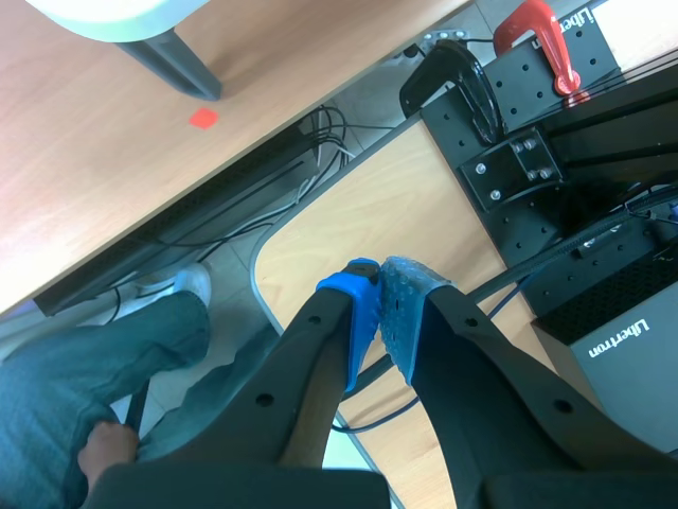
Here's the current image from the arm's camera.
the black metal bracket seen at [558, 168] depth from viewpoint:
35.7 cm
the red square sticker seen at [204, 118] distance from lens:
42.9 cm
